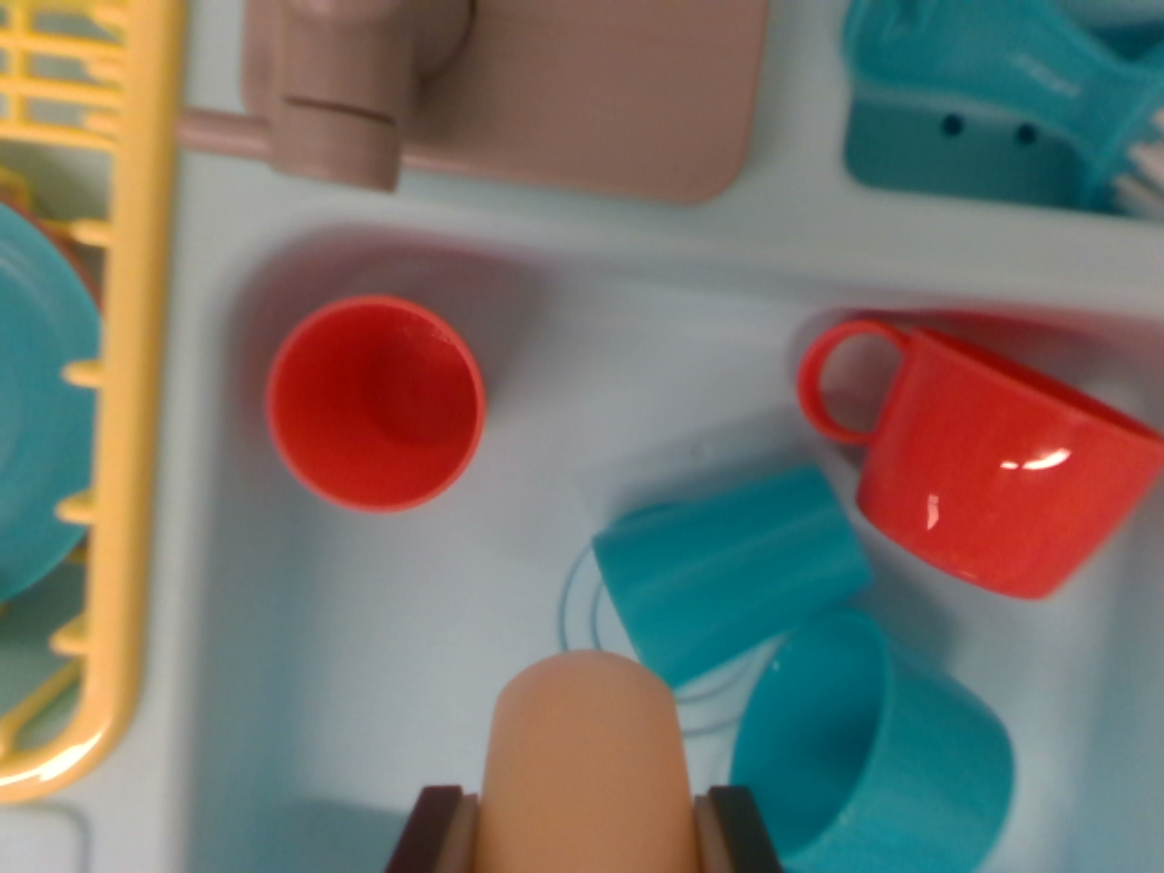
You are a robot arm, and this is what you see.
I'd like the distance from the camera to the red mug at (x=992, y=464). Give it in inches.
Approx. 8.6 in
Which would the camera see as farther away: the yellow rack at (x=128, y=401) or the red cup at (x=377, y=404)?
The red cup
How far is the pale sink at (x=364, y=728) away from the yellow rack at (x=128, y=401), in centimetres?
Approx. 11.2 cm
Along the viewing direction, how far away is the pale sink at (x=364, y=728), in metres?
Approx. 0.273 m
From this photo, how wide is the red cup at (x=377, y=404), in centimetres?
Approx. 4.1 cm
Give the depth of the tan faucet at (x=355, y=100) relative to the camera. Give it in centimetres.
Approx. 14.6 cm
